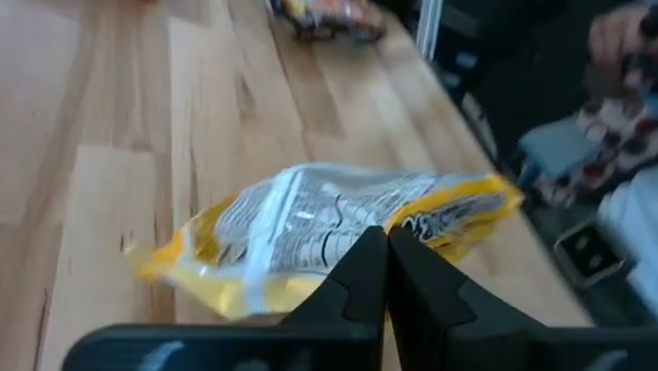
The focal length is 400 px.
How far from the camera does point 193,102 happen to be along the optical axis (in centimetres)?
26.3

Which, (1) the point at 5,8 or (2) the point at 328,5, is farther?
(2) the point at 328,5

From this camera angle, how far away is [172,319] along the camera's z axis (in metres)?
0.17

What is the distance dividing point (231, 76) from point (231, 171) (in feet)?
0.31

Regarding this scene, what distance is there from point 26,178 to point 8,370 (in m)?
0.08

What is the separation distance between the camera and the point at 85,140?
0.21 metres

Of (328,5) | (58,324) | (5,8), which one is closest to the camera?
(58,324)

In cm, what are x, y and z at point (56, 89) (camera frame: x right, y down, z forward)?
(-14.5, -5.1, 21.9)

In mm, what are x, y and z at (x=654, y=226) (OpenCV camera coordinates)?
(270, 34, 313)

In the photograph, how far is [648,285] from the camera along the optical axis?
0.30 m

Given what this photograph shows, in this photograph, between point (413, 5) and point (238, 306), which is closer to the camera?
point (238, 306)

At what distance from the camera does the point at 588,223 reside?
335 millimetres

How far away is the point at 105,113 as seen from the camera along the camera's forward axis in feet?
0.74

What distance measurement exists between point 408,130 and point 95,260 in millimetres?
279

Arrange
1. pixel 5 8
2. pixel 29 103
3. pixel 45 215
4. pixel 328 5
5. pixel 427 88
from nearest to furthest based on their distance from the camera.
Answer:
1. pixel 45 215
2. pixel 29 103
3. pixel 5 8
4. pixel 328 5
5. pixel 427 88

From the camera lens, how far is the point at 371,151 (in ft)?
1.06

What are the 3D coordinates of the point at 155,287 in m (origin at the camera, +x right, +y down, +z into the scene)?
(-0.074, 0.044, 0.177)

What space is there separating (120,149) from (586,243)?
1.165ft

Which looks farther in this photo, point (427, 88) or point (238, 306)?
point (427, 88)

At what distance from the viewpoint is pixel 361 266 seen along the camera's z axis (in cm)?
7.9

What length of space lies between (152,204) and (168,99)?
0.269ft

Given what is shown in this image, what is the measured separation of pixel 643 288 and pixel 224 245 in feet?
1.07

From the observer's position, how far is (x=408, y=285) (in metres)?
0.08
